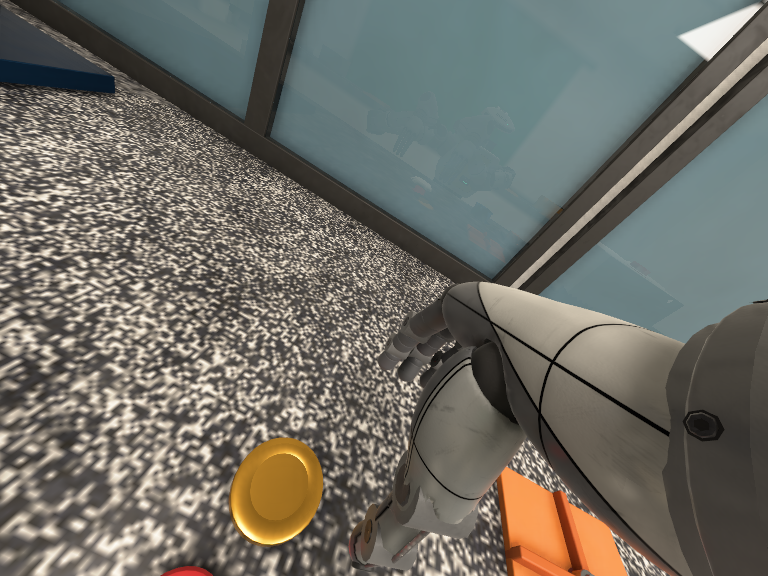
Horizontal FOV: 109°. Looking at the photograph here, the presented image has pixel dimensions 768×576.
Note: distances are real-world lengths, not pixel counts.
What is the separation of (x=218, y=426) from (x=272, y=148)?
1.930 ft

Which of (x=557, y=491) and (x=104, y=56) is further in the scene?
(x=104, y=56)

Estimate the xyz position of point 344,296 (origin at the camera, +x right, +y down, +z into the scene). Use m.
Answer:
(-0.062, 0.013, 0.429)

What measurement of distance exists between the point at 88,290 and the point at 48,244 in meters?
0.069

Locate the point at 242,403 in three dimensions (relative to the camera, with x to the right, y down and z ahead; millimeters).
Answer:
(-129, 105, 248)

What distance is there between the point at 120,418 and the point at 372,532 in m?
0.211

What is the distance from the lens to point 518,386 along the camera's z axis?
2.64 inches

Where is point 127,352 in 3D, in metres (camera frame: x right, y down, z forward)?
(-0.219, 0.055, 0.233)

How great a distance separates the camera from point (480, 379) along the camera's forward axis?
79 millimetres

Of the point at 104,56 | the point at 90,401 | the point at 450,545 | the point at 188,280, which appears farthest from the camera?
the point at 104,56

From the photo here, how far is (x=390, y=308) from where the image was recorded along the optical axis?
467mm

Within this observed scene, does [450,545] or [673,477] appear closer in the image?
[673,477]

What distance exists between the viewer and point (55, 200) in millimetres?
301

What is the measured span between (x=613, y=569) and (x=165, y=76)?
1.095 m

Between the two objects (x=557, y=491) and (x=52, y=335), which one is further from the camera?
(x=557, y=491)

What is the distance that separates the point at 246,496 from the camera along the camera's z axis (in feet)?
0.651

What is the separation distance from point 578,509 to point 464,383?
0.421 meters

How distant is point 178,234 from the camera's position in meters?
0.353

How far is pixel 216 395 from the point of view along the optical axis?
243 millimetres

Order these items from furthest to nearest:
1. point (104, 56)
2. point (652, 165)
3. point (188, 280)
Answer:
point (104, 56), point (652, 165), point (188, 280)

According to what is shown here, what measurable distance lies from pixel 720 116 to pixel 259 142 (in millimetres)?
835

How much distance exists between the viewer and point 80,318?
234mm

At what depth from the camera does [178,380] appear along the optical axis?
9.31 inches
